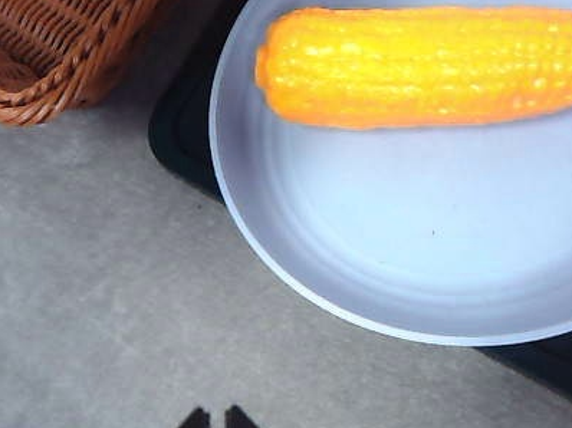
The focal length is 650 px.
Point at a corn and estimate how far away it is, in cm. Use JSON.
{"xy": [446, 65], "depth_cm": 24.9}
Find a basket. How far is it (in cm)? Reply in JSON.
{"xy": [17, 15], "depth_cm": 35.5}
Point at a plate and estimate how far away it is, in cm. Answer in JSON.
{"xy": [433, 266], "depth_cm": 26.7}
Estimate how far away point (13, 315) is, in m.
0.32
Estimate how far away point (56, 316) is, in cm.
31.4
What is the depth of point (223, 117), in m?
0.29
